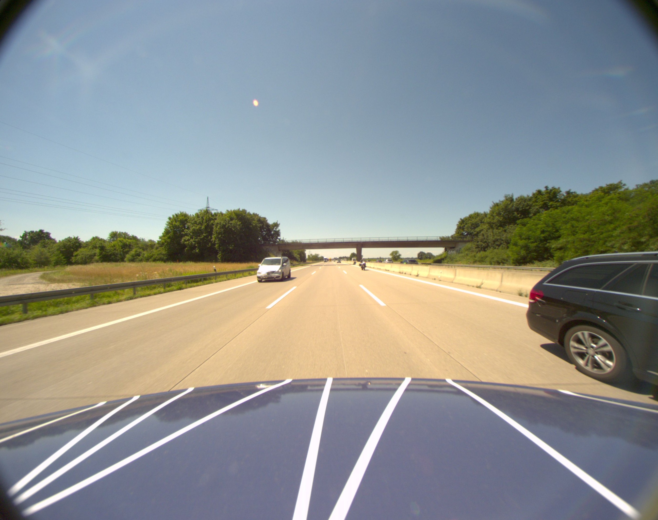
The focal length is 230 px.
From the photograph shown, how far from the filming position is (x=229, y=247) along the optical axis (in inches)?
2340

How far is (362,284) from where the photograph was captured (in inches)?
565

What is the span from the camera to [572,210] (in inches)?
1150

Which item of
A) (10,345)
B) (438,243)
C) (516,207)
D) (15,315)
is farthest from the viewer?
(438,243)

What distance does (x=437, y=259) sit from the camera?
6572 cm

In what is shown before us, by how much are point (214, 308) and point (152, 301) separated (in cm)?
430

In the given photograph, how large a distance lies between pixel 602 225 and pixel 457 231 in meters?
45.4

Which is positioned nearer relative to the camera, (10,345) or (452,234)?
(10,345)

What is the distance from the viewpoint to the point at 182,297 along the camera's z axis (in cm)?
1153

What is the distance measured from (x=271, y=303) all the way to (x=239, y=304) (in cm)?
123

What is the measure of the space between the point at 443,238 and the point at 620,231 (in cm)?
4828

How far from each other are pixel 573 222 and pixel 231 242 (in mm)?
64748

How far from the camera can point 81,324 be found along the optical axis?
6734mm

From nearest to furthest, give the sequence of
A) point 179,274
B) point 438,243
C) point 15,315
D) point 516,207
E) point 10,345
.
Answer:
1. point 10,345
2. point 15,315
3. point 179,274
4. point 516,207
5. point 438,243

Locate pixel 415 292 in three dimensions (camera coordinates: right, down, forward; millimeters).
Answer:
(3936, 1387, 10665)

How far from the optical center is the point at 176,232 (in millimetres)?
67350

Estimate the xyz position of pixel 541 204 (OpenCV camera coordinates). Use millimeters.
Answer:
(43984, -12061, 48105)

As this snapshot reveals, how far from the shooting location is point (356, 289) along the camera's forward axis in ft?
40.1

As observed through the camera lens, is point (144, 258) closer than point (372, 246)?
No

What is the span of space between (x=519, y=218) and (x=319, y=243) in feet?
152

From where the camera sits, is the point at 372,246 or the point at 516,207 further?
the point at 372,246

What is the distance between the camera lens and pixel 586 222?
26.3 meters

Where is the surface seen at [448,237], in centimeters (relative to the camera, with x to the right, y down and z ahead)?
(3539, -765, 6916)
